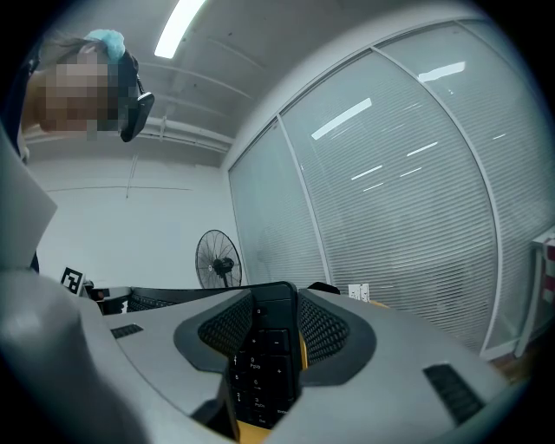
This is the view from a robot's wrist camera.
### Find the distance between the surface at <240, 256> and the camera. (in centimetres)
134.8

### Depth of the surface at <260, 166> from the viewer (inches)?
43.0

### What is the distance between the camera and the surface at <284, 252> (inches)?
38.2

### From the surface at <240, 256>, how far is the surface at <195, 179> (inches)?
42.1

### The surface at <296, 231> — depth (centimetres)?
89.3

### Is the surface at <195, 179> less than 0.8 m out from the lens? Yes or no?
no

